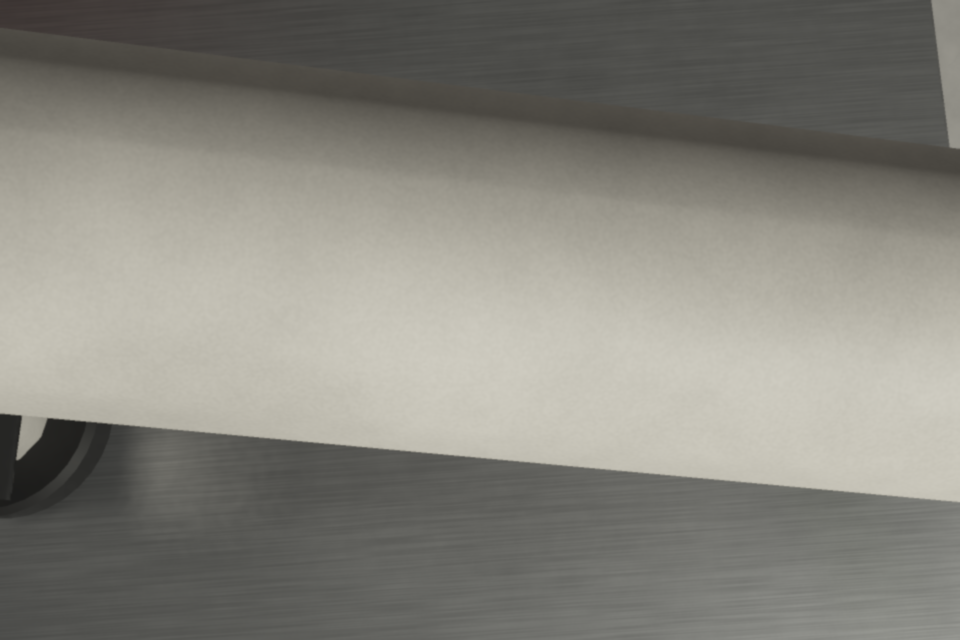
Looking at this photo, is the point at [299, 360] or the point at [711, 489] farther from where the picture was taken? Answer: point at [711, 489]
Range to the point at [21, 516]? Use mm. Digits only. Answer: 732
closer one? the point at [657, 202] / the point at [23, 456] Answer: point at [657, 202]
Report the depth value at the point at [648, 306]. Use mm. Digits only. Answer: 228
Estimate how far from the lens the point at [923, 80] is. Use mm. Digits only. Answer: 766
